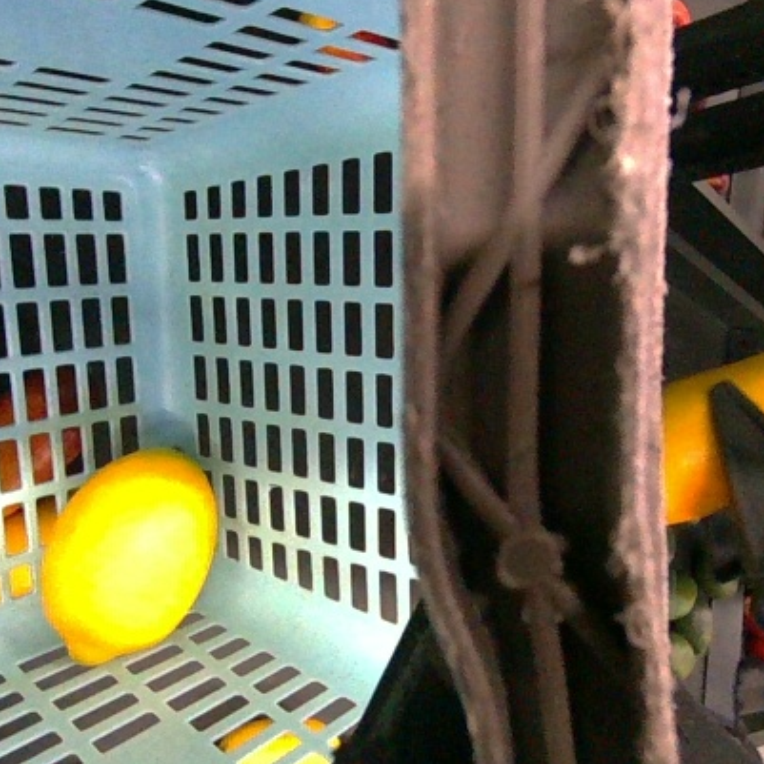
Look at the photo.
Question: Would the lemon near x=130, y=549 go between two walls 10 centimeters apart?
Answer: yes

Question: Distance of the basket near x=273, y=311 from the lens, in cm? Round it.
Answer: 30 centimeters

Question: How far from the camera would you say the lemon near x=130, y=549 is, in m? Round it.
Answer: 0.29 meters

